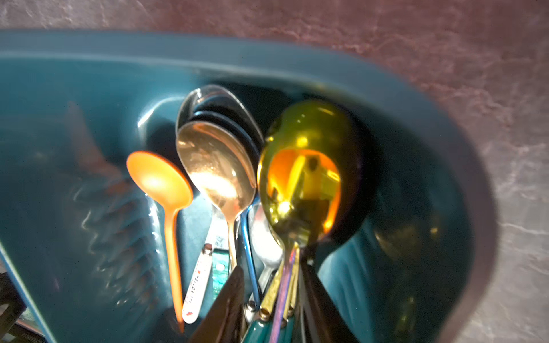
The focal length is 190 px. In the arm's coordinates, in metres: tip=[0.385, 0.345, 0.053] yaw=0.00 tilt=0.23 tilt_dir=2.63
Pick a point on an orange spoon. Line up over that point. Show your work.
Orange spoon: pixel (161, 180)
Where the gripper would land: (278, 249)
Gap right in the picture ≈ -0.069 m
Gap up in the picture ≈ 0.036 m
Picture right, in the arm's axes = (cos(yaw), sin(yaw)) = (cos(0.00), sin(0.00)) = (1.000, 0.000)
Picture up, in the arm's axes = (-sin(yaw), cos(yaw)) = (0.000, 1.000)
Move = gap right · picture right + gap up · picture up = -0.069 · (1.000, 0.000) + 0.036 · (0.000, 1.000) = (-0.069, 0.036) m
New position = tip + move = (0.385, 0.345) + (-0.069, 0.036) = (0.316, 0.381) m
Distance to move = √((-0.069)² + 0.036²) = 0.078 m
Lined up before the move (within 0.02 m)? 0.078 ≥ 0.02, so no
